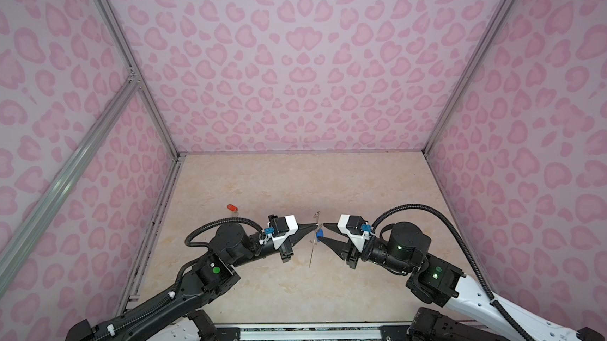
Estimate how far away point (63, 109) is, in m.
0.670
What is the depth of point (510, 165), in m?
0.824
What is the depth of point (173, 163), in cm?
125.2
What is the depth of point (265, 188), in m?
1.103
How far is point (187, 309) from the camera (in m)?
0.504
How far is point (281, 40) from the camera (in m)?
0.889
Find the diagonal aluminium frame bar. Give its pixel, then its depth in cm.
(131, 84), 90.0 cm
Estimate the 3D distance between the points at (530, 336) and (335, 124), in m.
0.886
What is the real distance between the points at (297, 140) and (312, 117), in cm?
13.7
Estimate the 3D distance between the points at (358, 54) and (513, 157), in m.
0.591
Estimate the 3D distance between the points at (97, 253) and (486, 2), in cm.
138.7
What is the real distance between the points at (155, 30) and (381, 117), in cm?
89.5
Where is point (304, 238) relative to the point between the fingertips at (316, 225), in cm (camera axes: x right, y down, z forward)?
-2.5, 3.3, 1.1
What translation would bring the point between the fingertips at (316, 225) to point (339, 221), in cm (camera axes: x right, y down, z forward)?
4.1, -2.0, -6.2
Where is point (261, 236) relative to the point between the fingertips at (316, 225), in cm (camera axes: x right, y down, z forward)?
-11.7, 0.2, -10.3
